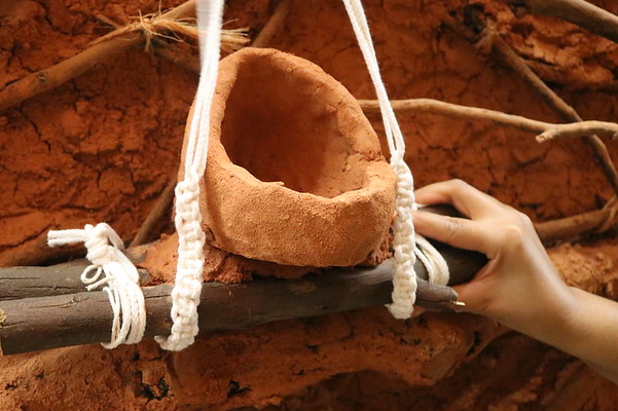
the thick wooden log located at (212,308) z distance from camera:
0.55 m
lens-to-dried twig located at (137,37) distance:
0.67 m
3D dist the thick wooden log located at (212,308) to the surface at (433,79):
0.35 m
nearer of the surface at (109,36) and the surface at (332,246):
the surface at (332,246)
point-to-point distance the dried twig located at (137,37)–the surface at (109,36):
0.02 m
